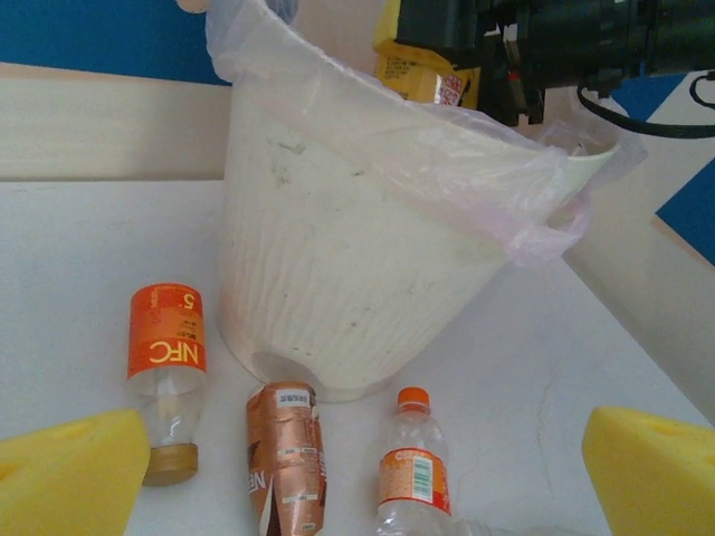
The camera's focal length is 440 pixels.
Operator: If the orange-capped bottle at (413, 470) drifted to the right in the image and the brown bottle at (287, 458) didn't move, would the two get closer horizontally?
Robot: No.
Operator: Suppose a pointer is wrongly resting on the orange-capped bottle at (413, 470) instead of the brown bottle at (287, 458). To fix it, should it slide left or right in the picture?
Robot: Left.
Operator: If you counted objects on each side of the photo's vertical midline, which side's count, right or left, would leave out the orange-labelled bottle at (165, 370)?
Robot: Right.
